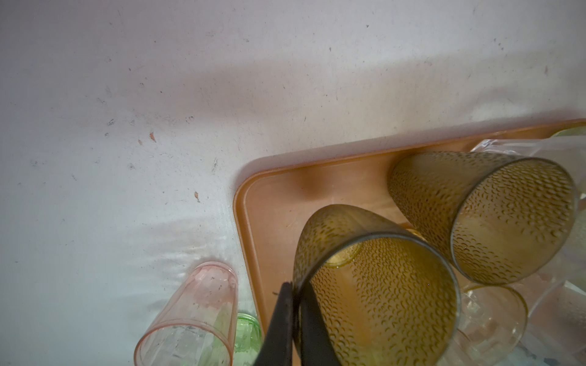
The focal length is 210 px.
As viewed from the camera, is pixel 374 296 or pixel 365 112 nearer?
pixel 374 296

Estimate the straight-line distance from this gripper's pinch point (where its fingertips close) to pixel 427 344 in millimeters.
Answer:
66

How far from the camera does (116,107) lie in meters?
0.175

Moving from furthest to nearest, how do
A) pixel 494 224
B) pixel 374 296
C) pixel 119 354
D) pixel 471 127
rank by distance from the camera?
pixel 119 354 → pixel 471 127 → pixel 494 224 → pixel 374 296

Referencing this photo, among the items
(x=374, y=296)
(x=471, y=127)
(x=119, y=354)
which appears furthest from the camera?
(x=119, y=354)

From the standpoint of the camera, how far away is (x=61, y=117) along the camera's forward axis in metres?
0.175

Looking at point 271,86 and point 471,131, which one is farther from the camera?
point 471,131

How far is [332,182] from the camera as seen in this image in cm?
20.4

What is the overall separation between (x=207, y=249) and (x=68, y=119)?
16.1 cm

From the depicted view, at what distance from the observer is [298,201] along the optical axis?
208 millimetres

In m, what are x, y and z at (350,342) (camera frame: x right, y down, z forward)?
(0.030, 0.081, 0.109)

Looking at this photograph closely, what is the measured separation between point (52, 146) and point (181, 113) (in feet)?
0.383

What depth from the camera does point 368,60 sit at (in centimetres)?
17.9

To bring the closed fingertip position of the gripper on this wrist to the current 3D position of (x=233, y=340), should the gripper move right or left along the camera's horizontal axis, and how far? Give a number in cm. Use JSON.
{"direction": "left", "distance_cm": 5.0}

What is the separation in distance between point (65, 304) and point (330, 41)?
1.230ft

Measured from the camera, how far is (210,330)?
154 mm

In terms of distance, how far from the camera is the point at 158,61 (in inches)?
6.63

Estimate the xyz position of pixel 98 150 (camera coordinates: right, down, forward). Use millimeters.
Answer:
(-176, -24, 184)

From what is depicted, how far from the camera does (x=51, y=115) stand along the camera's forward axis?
0.174 meters

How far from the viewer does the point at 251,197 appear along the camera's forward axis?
0.203 meters

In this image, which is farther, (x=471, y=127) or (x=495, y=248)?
(x=471, y=127)

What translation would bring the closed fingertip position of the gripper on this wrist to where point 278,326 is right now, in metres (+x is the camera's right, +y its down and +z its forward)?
(-0.005, -0.005, -0.026)

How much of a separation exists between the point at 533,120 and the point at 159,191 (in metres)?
0.376

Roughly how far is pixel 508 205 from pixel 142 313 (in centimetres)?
36.6

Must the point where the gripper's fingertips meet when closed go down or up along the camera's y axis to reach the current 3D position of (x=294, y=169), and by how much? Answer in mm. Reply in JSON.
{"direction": "up", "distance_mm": 60}

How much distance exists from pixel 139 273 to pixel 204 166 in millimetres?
138

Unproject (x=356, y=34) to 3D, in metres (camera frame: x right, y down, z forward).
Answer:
(0.052, -0.114, 0.173)
